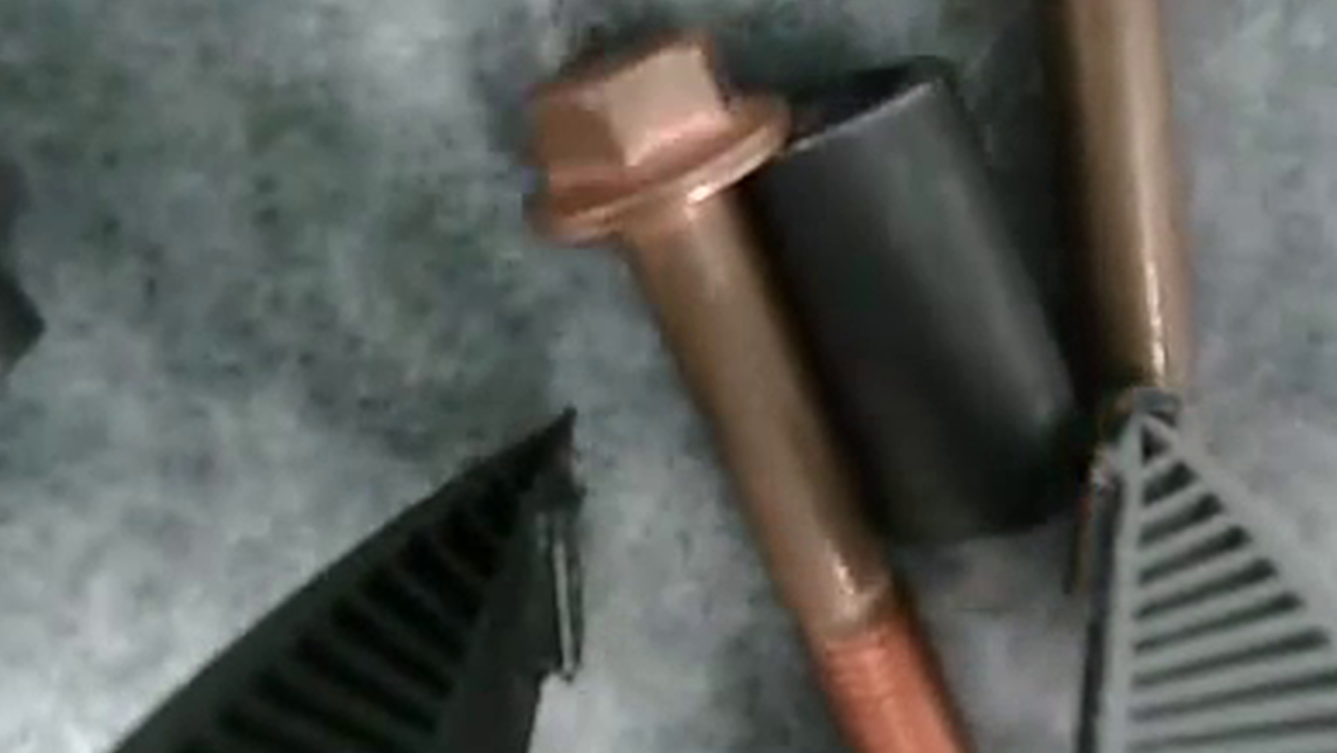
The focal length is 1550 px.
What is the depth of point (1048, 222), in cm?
12.8
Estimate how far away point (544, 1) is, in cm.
11.8
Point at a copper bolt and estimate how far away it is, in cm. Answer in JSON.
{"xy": [747, 402], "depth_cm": 11.8}
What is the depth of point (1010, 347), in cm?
11.7
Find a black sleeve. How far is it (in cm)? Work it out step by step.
Location: (920, 305)
Endpoints: (828, 81), (1014, 528)
Apparent size = √((1014 − 828)² + (528 − 81)²) = 484 px
Real size ≈ 3.7 cm
Distance from the camera = focal length × real size / apparent size = 1550 × 3.7 / 484 = 11.8 cm
